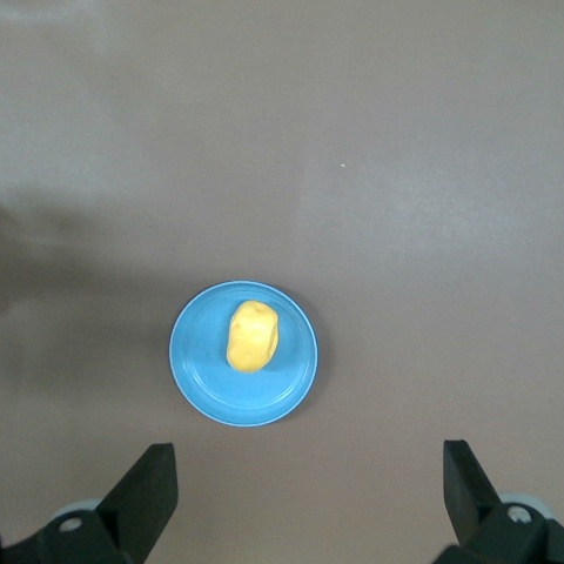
How far do the fingertips need to slide left or right to match up with the potato?

left: 9.5 cm

How far does the hand need to go straight ahead to be even with the potato?

~39.8 cm

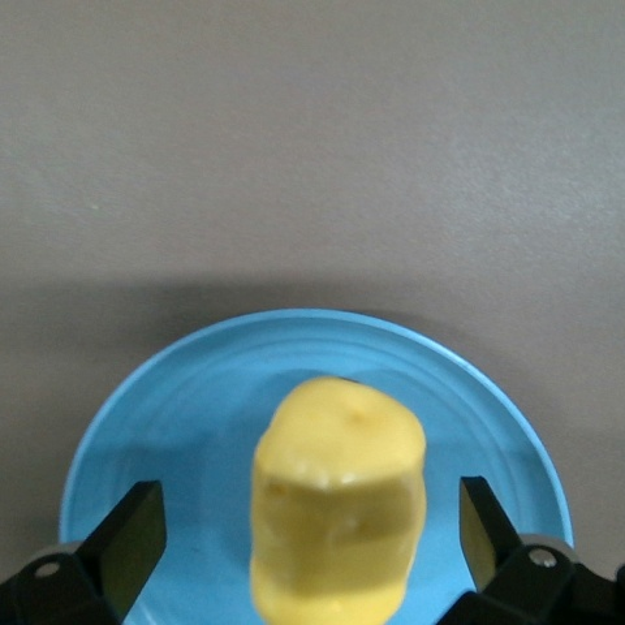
How far do the fingertips need to slide left or right to match up with the potato?

right: 0.9 cm

How far does the hand need to go straight ahead to be even with the blue plate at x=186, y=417?

~4.0 cm

